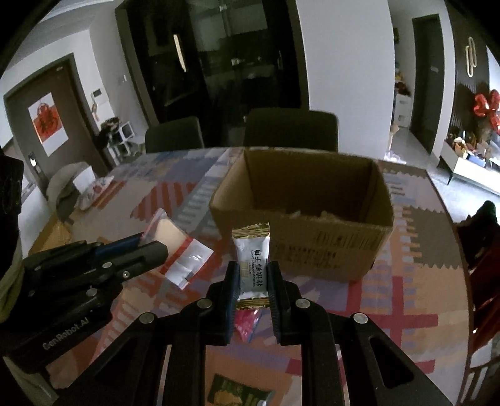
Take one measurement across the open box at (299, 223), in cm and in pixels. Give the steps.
True size: about 20.6 cm
Endpoints: (291, 273), (312, 149)
Size in pixels = sqrt((312 - 291)^2 + (273 - 149)^2) = 126 px
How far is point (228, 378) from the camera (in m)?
0.207
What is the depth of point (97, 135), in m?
1.533
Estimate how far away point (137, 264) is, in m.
0.104
